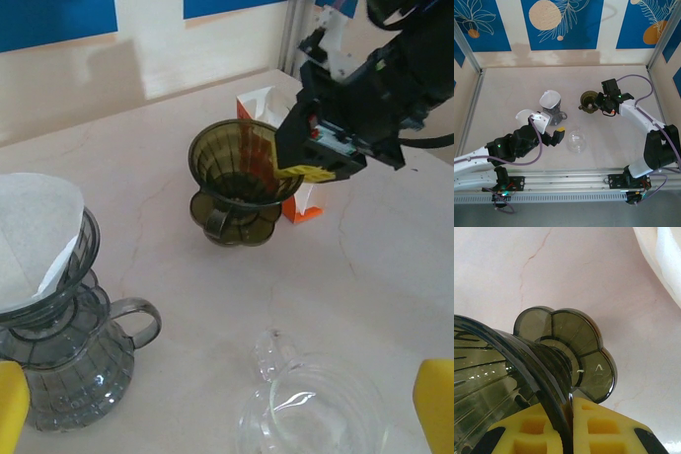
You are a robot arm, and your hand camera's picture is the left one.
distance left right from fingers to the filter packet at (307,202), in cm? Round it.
Roughly 12 cm to the right for the filter packet at (307,202).
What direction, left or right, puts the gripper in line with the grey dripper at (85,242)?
My answer: left.
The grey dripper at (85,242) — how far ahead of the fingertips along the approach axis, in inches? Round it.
6 in or so.
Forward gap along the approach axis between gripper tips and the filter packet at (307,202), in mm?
Looks like 413 mm.
